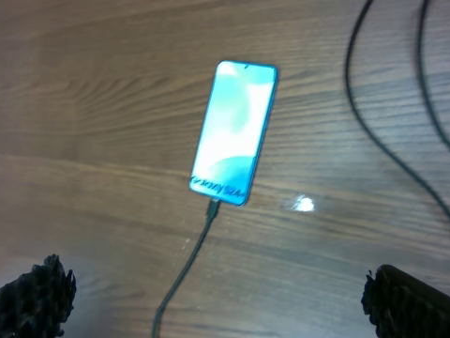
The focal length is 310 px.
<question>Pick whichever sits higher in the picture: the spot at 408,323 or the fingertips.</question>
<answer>the fingertips</answer>
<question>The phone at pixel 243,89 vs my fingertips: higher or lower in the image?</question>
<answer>higher</answer>
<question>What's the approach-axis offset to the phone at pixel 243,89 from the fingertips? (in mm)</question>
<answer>275</answer>
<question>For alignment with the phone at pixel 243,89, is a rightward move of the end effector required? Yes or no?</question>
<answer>yes</answer>
